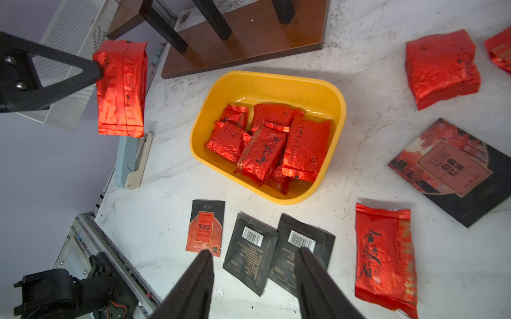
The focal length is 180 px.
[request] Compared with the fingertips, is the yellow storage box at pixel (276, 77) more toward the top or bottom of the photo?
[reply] top
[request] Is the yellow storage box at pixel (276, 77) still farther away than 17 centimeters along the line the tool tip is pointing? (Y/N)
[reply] Y
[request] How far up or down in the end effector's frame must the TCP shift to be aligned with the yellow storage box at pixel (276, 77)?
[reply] 6.6 centimeters up
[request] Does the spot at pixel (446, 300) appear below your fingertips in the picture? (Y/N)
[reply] Y
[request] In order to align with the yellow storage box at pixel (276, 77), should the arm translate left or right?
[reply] right
